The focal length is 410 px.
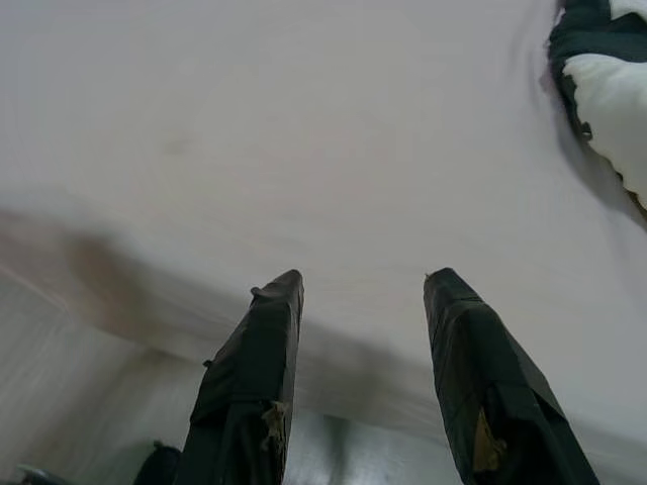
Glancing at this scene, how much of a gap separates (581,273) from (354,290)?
0.543 feet

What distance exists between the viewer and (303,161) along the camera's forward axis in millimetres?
352

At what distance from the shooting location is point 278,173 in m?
0.346

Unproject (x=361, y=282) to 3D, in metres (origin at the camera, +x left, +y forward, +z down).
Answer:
(-0.028, 0.302, 0.031)

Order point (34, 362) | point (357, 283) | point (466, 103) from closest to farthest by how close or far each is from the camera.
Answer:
point (357, 283) → point (466, 103) → point (34, 362)

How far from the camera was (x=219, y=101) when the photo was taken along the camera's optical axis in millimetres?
383

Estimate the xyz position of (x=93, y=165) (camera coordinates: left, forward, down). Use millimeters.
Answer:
(196, 348, -64)

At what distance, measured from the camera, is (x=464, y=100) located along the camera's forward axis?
0.379 metres

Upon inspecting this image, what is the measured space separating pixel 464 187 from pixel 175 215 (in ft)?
0.767

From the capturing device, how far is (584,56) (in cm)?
34.8

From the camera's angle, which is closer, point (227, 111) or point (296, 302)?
point (296, 302)

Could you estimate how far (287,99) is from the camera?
38.4 centimetres

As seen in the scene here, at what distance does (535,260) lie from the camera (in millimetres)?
300

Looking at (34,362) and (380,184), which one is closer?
(380,184)

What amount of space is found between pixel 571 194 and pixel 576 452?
31.4cm

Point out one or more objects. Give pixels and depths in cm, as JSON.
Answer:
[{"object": "blanket", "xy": [607, 81], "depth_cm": 31.2}]

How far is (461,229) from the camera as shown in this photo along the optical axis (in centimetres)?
31.4

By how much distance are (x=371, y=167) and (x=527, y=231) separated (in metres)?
0.132
